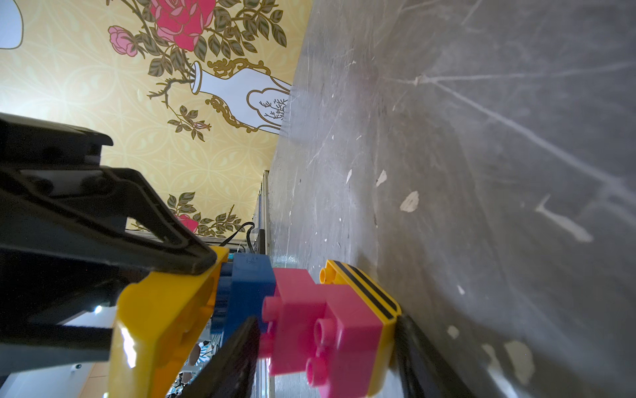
Question: How far does the hand have to reach forward to get level with the black-striped yellow brick seen at 364,290? (in millimeters) A rough figure will do.
Answer: 21 millimetres

Question: which way to nudge the arm for the black-striped yellow brick seen at 364,290, left or right
a) right b) left
Answer: a

